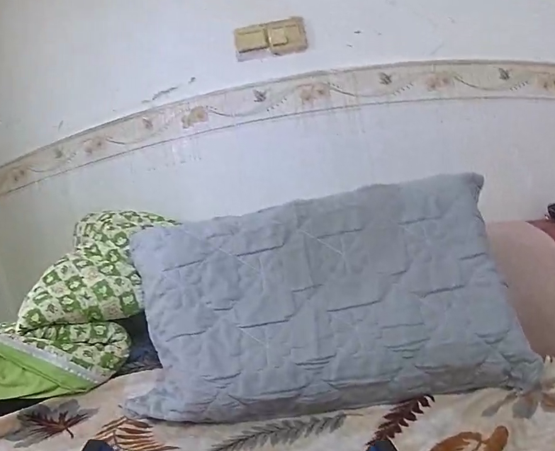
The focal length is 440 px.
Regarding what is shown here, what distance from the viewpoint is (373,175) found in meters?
1.017

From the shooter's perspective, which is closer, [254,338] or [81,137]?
[254,338]

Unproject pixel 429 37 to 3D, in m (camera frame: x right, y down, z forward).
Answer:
(0.369, -0.475, 0.955)

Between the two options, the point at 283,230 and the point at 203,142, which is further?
the point at 203,142

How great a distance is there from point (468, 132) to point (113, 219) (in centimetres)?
88.0

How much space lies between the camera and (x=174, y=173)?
1.104 m

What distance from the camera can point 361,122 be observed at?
1.010m

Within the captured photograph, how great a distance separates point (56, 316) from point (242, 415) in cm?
41.8

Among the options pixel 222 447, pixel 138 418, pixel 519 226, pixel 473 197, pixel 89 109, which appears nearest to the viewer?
pixel 222 447

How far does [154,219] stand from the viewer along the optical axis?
3.379ft

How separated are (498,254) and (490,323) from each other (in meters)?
0.250

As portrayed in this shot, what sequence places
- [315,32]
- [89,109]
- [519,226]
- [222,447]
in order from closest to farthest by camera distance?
[222,447]
[519,226]
[315,32]
[89,109]

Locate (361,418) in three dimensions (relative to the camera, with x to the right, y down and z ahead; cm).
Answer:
(12.5, 26.9, 56.7)

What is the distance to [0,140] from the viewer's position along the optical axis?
3.909ft

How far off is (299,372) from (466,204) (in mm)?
409

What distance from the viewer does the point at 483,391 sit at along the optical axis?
582 mm

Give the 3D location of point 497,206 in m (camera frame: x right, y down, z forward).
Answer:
(0.532, -0.071, 0.970)

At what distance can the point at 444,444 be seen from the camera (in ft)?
1.579

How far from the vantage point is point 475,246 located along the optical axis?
661 millimetres

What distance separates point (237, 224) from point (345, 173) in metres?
0.361

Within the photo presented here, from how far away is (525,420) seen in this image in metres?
0.489

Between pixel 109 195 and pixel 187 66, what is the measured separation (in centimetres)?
40.8

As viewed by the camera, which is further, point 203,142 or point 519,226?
point 203,142
